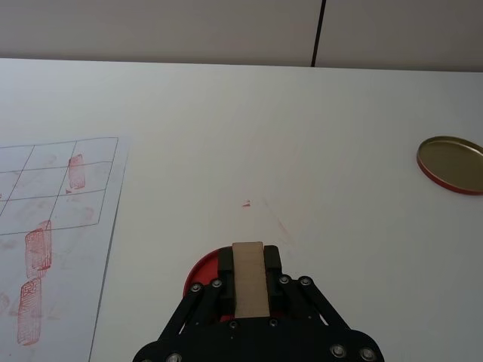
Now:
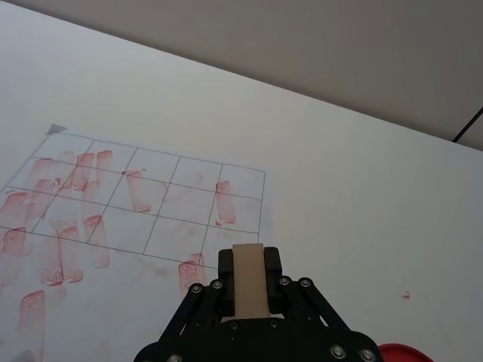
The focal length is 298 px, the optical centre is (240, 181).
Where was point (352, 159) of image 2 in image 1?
[204, 105]
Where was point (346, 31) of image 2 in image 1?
out of view
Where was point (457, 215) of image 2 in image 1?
[304, 125]
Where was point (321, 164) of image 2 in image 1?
[173, 117]
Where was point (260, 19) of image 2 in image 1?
out of view
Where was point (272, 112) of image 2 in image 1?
[127, 86]
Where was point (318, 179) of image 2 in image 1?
[169, 130]
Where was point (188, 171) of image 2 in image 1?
[42, 156]
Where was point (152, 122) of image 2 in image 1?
[8, 123]
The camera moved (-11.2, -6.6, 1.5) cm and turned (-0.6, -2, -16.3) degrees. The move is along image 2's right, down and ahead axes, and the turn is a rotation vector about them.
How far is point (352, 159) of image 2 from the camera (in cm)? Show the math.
Same point in image 1: (204, 105)
Lens distortion: small
Without the rotation = (204, 105) rotated by (0.6, 2, 16.3) degrees = (237, 96)
Disparity in x = 237 − 352 = -115 px
Pixels from centre = 237 − 240 = -3 px
Depth = (focal length × move right − pixels from centre × move ahead) ÷ disparity = (298 × (-11.2) − (-3) × 1.5) ÷ (-115) = (-3337.6 − (-4.5)) ÷ (-115) = -3333.1 ÷ (-115) = 29.0 cm
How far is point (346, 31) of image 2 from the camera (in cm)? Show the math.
Same point in image 1: out of view, so can't triangulate
Estimated depth ≈ 29.2 cm
